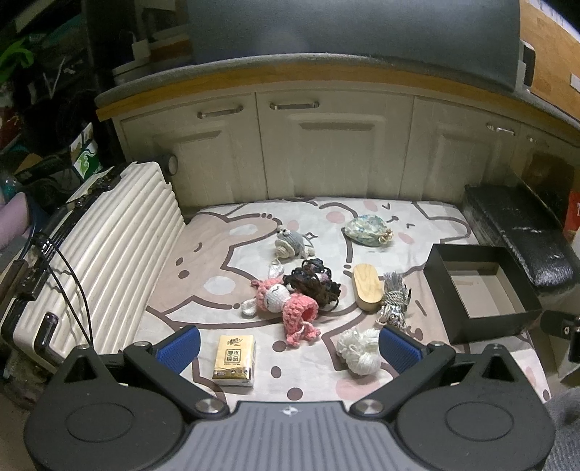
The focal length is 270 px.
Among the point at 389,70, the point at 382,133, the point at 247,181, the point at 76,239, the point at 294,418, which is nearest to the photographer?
the point at 294,418

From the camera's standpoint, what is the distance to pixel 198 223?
0.655m

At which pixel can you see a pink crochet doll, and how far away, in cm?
(281,301), 42.1 cm

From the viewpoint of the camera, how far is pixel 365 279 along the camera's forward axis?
1.526 feet

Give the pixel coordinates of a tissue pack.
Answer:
(235,354)

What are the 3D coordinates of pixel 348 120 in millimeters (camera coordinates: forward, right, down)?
(536, 126, -326)

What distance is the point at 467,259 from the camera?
0.483 m

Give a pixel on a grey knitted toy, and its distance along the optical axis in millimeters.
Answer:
[290, 241], 517 millimeters

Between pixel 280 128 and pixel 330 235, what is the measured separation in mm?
267

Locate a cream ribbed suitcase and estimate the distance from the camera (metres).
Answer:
[91, 254], 0.336 metres

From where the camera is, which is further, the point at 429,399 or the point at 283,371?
the point at 283,371

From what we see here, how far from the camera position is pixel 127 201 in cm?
42.7

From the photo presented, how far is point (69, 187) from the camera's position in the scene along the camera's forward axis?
18.40 inches

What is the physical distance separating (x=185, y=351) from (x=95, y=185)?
0.538 m

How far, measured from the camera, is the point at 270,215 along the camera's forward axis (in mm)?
649

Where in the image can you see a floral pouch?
(366, 225)

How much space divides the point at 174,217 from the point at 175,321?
0.280 m

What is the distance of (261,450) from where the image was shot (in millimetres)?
47

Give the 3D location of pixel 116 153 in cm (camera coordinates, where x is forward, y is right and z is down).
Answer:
(58.0, -47.4, -30.6)

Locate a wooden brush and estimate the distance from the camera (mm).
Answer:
[368,286], 452 mm

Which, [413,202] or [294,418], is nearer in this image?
[294,418]

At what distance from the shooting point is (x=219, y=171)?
63.5 centimetres

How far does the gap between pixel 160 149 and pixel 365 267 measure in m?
0.552
